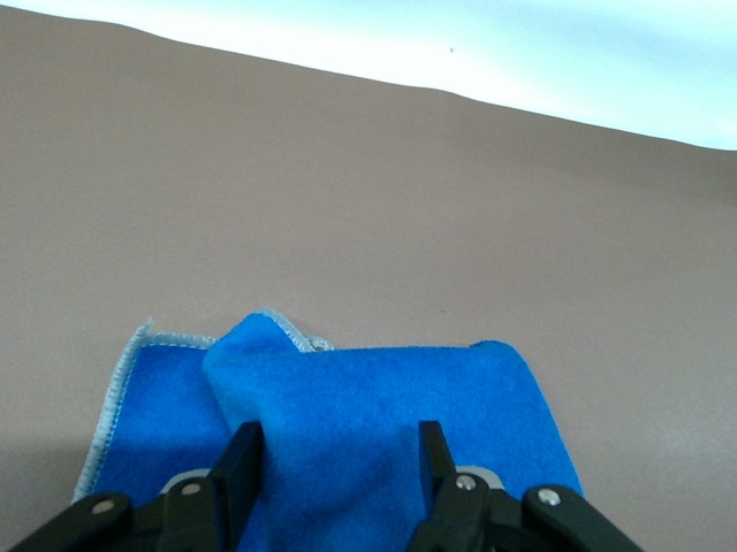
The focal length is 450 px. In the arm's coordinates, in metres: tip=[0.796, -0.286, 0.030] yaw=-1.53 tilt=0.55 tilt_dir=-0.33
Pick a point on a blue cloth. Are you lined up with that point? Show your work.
Blue cloth: pixel (339, 413)
Where the gripper would land: (341, 439)
Offset right in the image ~ -0.003 m
Offset up in the image ~ 0.009 m
Image right, in the arm's axes = (cos(yaw), sin(yaw)) = (cos(-1.53), sin(-1.53)) = (0.041, -0.999)
Image up, in the arm's axes = (-sin(yaw), cos(yaw)) = (0.999, 0.041)
Move = offset right * image right + offset up * image up = -0.003 * (0.041, -0.999) + 0.009 * (0.999, 0.041) = (0.009, 0.003) m
Goal = tip + move = (0.796, -0.286) + (0.009, 0.003) = (0.805, -0.283) m
Distance to move = sqrt(0.009**2 + 0.003**2) = 0.009 m
Lined up (within 0.02 m)? 0.009 < 0.02, so yes
